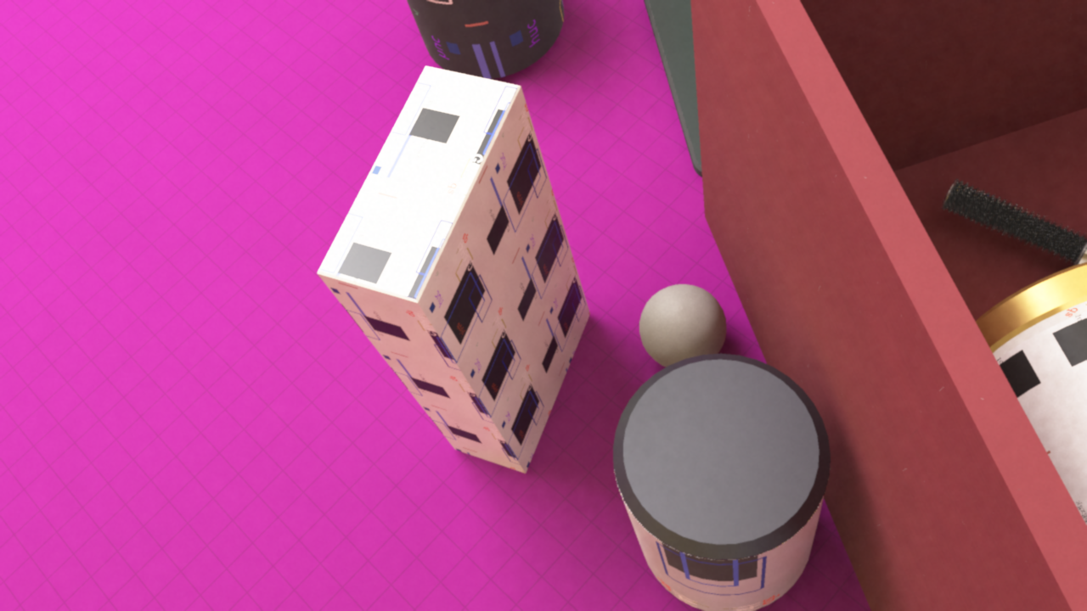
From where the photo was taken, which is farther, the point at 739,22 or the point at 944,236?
the point at 944,236

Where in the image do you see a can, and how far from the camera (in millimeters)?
(723,479), 343 millimeters

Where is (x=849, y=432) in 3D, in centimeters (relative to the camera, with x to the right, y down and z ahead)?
(10.6, 4.4, 35.3)

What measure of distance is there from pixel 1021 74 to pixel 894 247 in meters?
0.26

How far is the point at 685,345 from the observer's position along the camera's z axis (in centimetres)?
45.1

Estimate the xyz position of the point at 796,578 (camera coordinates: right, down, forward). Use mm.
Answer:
(105, 113, 421)

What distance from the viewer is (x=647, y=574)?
1.450 ft

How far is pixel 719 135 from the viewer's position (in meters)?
0.41

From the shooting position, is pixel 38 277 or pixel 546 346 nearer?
pixel 546 346

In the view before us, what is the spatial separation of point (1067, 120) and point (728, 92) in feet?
0.77

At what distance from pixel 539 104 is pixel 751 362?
255 mm

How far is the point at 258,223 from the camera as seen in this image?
0.56 meters

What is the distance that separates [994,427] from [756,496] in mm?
122

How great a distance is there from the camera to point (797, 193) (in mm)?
316

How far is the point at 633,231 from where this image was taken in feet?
1.71

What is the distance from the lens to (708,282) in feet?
1.64

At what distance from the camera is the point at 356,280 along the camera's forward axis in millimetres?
322

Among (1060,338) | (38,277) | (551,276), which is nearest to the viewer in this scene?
(1060,338)

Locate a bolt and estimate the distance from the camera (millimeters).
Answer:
(1015,221), 457 millimeters
